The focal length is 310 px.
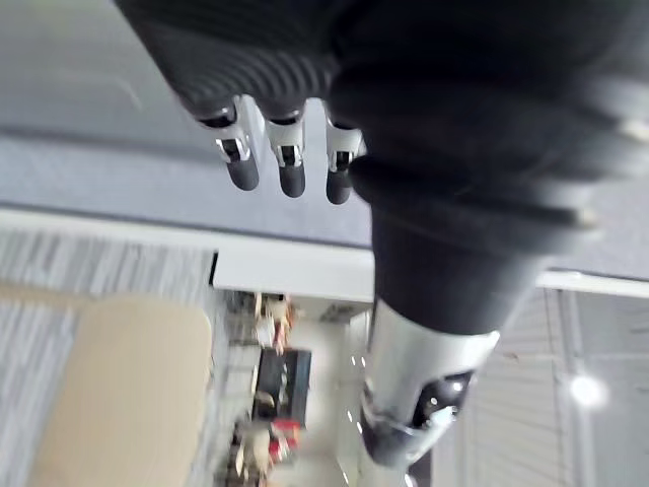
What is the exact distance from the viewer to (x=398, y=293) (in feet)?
0.270

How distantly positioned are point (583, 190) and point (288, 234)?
16.62 inches

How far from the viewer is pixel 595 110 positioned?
49 millimetres

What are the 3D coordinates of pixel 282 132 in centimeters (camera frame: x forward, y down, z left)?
(13.4, -5.4, 2.2)

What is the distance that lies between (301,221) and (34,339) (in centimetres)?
111.8

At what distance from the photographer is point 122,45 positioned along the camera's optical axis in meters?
0.272

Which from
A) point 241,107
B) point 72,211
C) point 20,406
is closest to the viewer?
point 241,107

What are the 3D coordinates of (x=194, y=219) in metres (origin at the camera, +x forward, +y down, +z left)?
(0.451, -0.051, 0.203)

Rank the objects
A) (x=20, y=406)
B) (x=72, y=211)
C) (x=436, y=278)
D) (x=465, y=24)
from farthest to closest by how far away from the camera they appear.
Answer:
(x=20, y=406) > (x=72, y=211) > (x=436, y=278) > (x=465, y=24)

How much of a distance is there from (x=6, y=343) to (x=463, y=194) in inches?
52.36

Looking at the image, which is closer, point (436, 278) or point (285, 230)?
point (436, 278)

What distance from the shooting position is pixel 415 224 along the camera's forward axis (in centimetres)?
6.7

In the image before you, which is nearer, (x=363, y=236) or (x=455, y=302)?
(x=455, y=302)

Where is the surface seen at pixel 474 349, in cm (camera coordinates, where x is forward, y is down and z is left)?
(8.3, 2.6, -3.9)

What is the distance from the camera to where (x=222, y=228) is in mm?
452

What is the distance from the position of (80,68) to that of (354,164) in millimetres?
381

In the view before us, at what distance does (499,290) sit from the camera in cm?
7.1

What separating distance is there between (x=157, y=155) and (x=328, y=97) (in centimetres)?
47.7

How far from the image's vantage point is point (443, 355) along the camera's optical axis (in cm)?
8.6

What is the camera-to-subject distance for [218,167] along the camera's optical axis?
476 millimetres

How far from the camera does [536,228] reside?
60 millimetres

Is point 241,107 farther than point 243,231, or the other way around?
point 243,231

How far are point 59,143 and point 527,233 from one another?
612 mm
